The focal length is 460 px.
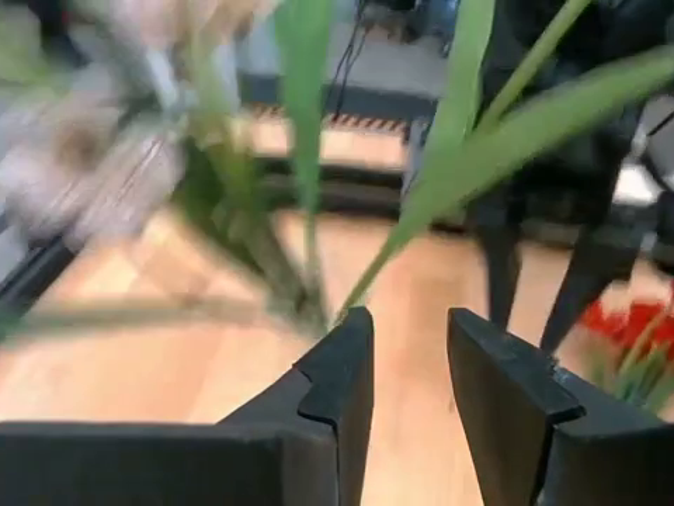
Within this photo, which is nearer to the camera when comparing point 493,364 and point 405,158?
point 493,364

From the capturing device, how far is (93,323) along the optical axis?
1.187ft

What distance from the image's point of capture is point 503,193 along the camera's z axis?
0.27 meters

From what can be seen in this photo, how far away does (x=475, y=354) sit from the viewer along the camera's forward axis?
0.278 ft

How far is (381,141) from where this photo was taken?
1.787 feet

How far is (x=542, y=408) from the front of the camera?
60mm

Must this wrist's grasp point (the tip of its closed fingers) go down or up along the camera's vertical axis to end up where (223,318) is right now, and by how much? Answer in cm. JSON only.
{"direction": "down", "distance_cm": 3.2}

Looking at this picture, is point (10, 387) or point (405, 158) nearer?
point (10, 387)

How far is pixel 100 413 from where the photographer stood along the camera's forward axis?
12.10 inches

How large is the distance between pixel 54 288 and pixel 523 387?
1.361ft

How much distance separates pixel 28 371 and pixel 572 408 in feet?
1.22

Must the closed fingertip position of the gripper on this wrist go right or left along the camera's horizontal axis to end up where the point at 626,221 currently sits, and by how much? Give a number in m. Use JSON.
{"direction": "right", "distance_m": 0.145}

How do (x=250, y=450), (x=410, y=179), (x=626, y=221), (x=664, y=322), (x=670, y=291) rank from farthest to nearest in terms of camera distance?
(x=410, y=179) → (x=670, y=291) → (x=664, y=322) → (x=626, y=221) → (x=250, y=450)

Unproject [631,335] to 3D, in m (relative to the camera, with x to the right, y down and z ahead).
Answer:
(0.236, 0.066, 0.346)

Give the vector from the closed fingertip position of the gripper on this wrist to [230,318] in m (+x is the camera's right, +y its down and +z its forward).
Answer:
(-0.101, 0.032, 0.258)

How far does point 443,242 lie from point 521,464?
380 millimetres

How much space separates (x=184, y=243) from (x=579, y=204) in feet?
1.09

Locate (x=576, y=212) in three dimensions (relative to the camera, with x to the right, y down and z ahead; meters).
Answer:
(0.139, -0.023, 0.253)

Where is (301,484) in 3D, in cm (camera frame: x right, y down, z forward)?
(-0.3, 2.1, 4.1)

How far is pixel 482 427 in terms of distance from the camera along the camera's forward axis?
0.08 metres

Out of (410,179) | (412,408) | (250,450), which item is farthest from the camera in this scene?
(410,179)

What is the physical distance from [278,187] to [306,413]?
42.9 cm

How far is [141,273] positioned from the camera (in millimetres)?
404

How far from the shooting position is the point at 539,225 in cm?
27.3

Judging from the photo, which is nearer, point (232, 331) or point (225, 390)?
point (225, 390)

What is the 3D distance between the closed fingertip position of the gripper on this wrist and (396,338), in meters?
0.25

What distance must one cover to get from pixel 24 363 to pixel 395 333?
0.883 feet
